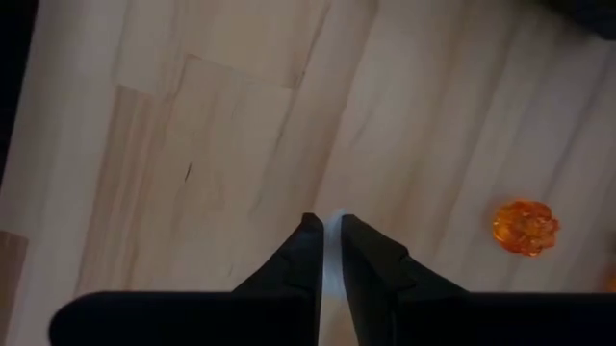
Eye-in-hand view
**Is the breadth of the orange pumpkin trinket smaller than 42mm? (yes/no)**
Yes.

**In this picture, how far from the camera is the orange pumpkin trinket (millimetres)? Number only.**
125

